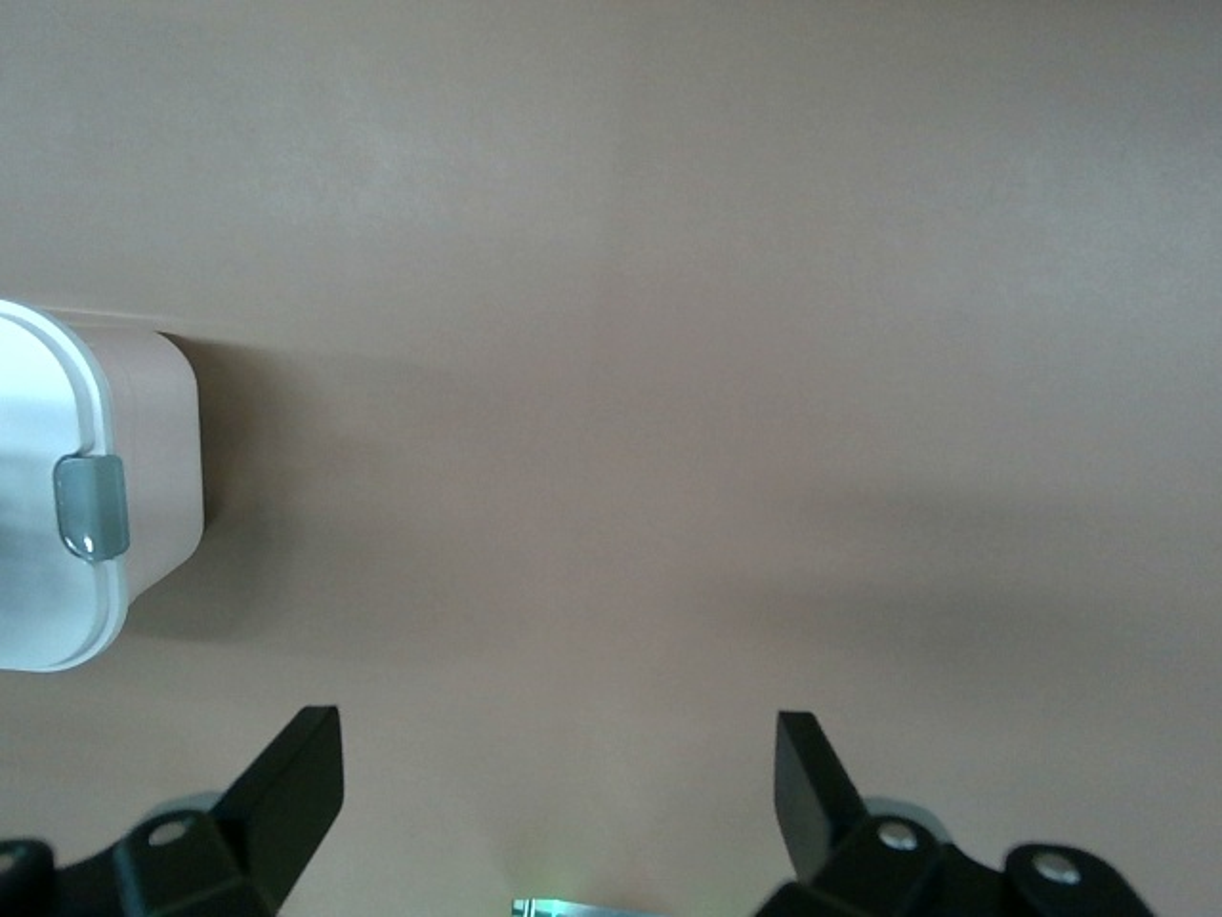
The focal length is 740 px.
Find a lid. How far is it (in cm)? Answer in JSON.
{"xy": [62, 469], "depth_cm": 43.6}
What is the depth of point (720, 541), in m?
0.588
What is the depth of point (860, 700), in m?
0.612
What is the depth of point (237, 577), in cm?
61.6
